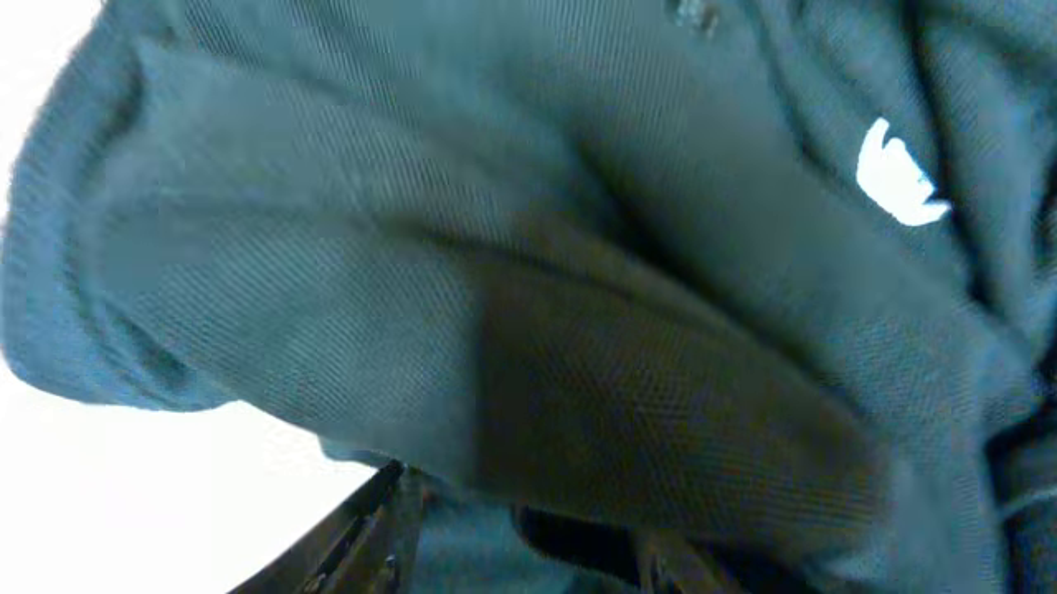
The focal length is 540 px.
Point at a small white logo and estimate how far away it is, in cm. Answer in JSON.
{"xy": [900, 174], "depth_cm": 9.9}
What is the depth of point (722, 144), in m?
0.093
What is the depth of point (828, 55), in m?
0.100
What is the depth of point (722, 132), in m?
0.093
